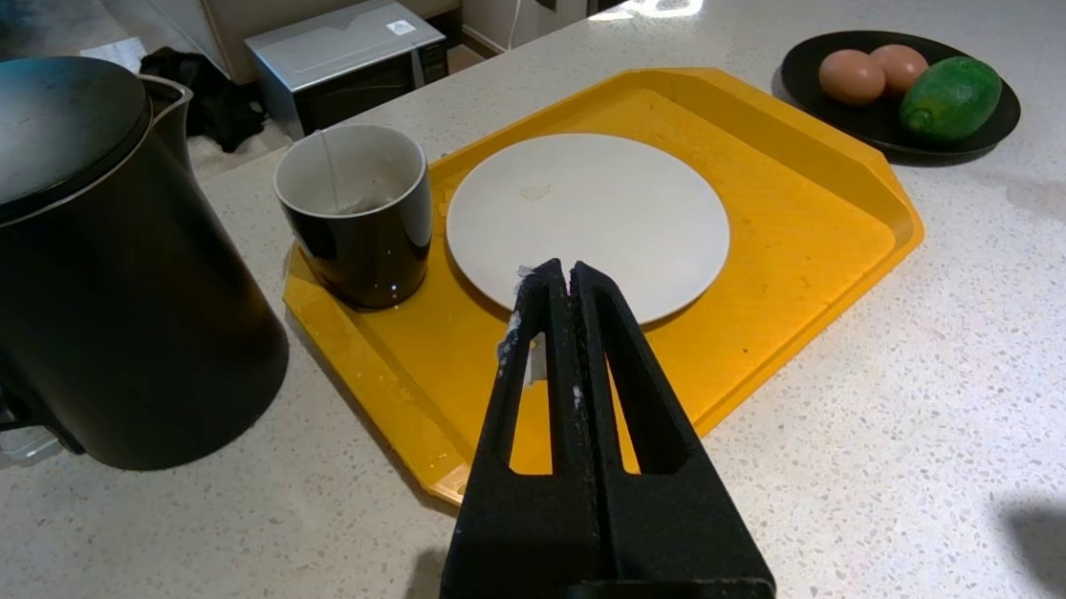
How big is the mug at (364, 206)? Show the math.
Real size: about 12.0 cm
Edges: (330, 128), (405, 298)
Size in pixels = sqrt((405 - 330)^2 + (298 - 128)^2) = 186 px
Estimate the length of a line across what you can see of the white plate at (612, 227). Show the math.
Real size: about 20.7 cm
Edges: (448, 209), (729, 241)
Size in pixels = sqrt((729 - 448)^2 + (241 - 209)^2) = 283 px
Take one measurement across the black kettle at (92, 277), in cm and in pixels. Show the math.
Real size: about 20.4 cm
Edges: (92, 59), (92, 456)
Size in pixels = 456 - 59 = 397 px
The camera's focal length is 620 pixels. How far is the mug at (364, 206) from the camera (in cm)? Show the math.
Distance from the camera = focal length * real size / size in pixels = 620 * 12.0 / 186 = 40.0 cm
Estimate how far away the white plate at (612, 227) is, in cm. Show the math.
Distance from the camera = focal length * real size / size in pixels = 620 * 20.7 / 283 = 45.3 cm
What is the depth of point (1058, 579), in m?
0.31
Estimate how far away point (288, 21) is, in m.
1.83
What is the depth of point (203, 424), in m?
0.34
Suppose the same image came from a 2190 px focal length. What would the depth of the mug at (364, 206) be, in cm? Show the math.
Distance from the camera = focal length * real size / size in pixels = 2190 * 12.0 / 186 = 141.3 cm
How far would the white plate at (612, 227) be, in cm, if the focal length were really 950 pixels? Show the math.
Distance from the camera = focal length * real size / size in pixels = 950 * 20.7 / 283 = 69.5 cm
